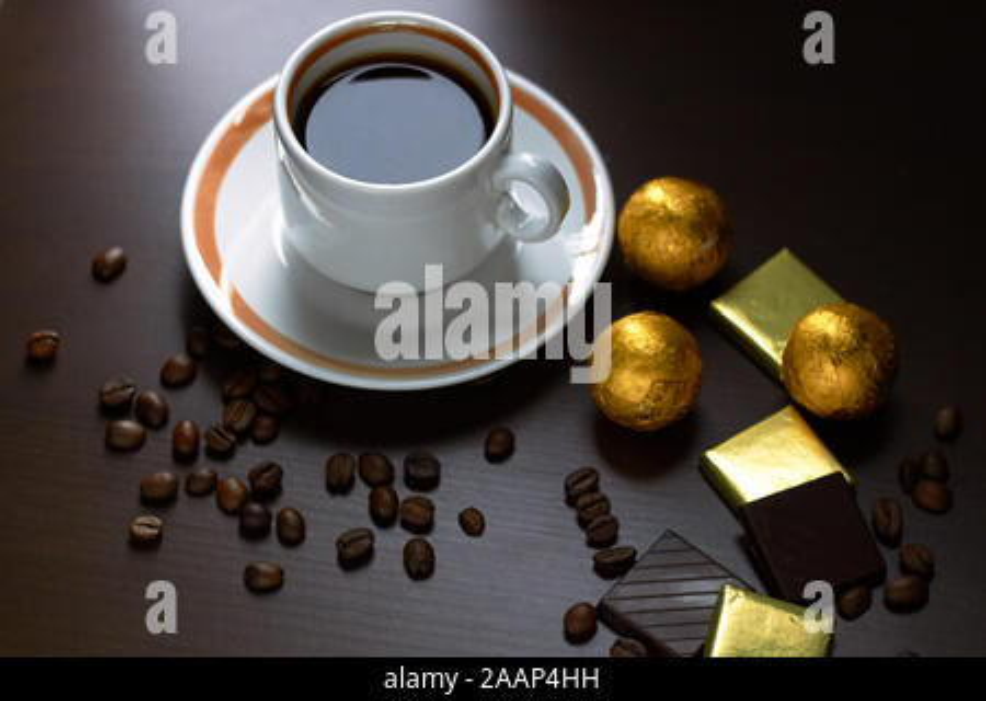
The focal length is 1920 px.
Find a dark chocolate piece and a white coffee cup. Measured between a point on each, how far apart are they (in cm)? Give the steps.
Dark chocolate piece: pixel (667, 596), depth: about 56.2 cm
White coffee cup: pixel (410, 209), depth: about 55.4 cm
Gap across the image: about 13.6 cm
Depth gap = 56.2 - 55.4 = 0.8 cm
Total distance = sqrt(gap across the image^2 + depth gap^2) = sqrt(13.6^2 + 0.8^2) = 13.6 cm
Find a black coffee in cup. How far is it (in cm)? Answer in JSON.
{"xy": [393, 119], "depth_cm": 58.5}
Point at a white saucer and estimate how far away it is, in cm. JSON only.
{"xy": [345, 312], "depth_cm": 58.6}
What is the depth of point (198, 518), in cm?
57.1
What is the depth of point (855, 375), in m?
0.574
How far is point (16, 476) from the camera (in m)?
0.574
